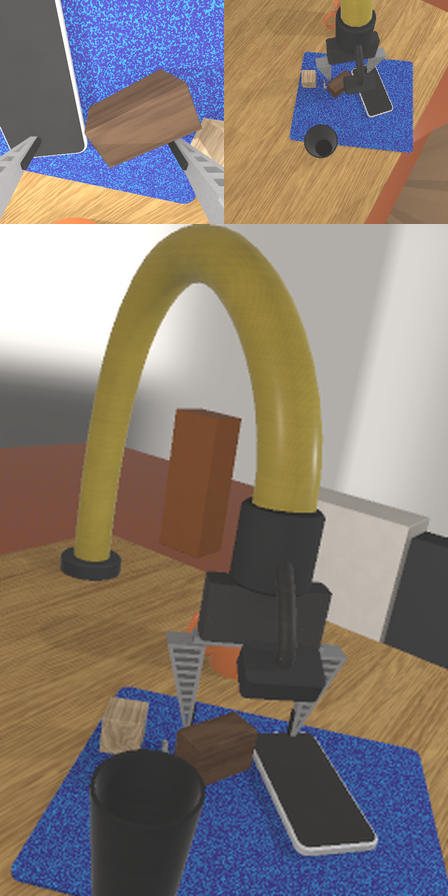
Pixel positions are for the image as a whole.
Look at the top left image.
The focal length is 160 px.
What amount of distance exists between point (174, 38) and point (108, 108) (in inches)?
2.71

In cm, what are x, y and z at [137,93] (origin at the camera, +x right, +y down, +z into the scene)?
(1.7, -1.3, 10.5)

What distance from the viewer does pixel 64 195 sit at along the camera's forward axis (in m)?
0.18

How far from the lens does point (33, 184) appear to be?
0.559 feet

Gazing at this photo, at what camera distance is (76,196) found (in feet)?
0.60

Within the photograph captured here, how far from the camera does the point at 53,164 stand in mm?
157

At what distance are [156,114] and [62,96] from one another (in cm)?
7.0

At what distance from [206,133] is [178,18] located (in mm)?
93

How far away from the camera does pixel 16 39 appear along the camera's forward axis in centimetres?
9.9

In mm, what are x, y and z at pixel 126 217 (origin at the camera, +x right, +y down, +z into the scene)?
(18, 137, 204)

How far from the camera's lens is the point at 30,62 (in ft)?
0.35

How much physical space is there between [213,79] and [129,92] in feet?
0.23

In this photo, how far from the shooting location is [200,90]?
0.13 metres

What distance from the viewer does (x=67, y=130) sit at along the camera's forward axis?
0.13m

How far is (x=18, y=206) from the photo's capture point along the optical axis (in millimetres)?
185

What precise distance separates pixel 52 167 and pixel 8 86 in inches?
3.54

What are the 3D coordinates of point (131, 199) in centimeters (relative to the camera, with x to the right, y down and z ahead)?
(2.3, 10.4, 18.9)
